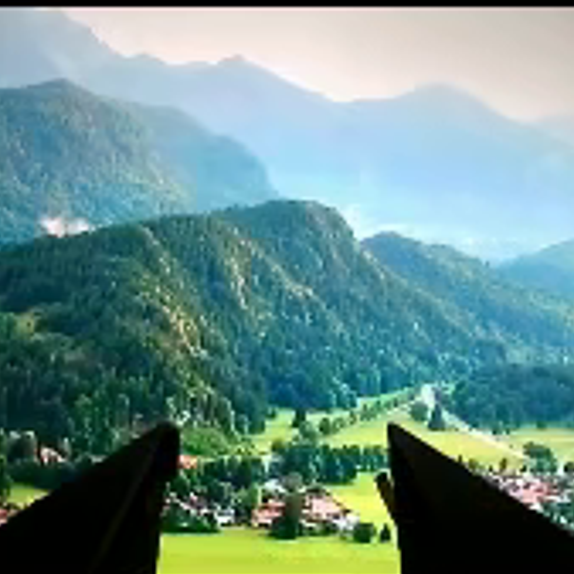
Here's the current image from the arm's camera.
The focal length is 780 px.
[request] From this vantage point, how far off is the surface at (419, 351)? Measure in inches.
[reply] It's 24.7 inches away.
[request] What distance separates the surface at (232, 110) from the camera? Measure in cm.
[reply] Approximately 65.2 centimeters.
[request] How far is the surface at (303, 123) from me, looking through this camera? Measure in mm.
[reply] Its depth is about 659 millimeters.
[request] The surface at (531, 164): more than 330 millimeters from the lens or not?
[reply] Yep.
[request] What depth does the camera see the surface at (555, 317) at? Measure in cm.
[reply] The camera is 65.5 centimeters from the surface at (555, 317).
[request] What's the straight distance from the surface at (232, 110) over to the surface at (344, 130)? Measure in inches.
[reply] Just about 3.7 inches.
